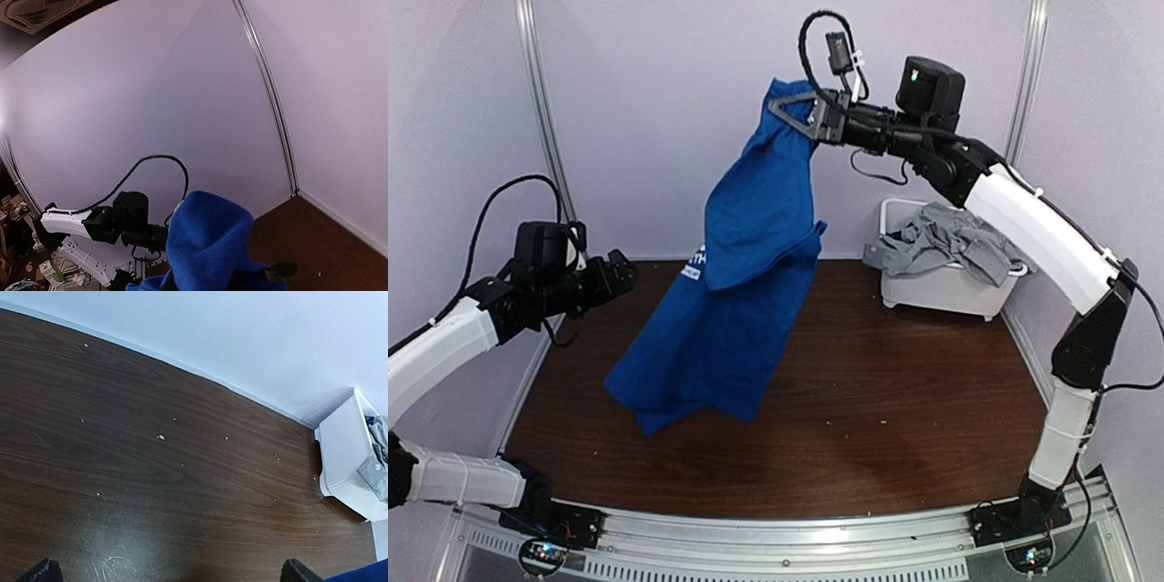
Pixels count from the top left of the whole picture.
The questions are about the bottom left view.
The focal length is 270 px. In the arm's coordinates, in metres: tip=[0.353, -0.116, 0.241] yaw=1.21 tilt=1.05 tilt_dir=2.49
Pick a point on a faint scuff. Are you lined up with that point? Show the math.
Faint scuff: pixel (111, 568)
Going straight down, the gripper lands at: (81, 579)
Error right in the image ≈ 0.037 m
Error up in the image ≈ 0.019 m
Image right, in the arm's axes = (cos(yaw), sin(yaw)) = (cos(1.21), sin(1.21)) = (0.353, 0.936)
Image up, in the arm's axes = (-sin(yaw), cos(yaw)) = (-0.936, 0.353)
Move = error right × image right + error up × image up = 0.037 × (0.353, 0.936) + 0.019 × (-0.936, 0.353) = (-0.005, 0.041) m
New position = tip + move = (0.353, -0.116) + (-0.005, 0.041) = (0.348, -0.075) m
Distance to move = √((-0.005)² + 0.041²) = 0.041 m
Lined up (within 0.02 m)? 0.041 ≥ 0.02, so no
